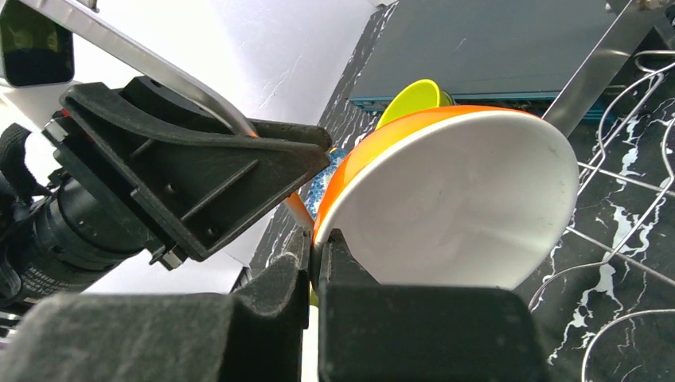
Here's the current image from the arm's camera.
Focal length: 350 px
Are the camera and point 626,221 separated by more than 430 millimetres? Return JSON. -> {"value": false}
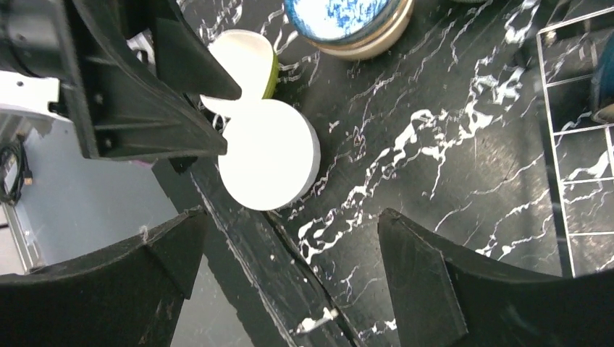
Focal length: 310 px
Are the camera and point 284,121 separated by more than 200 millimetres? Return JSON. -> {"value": true}
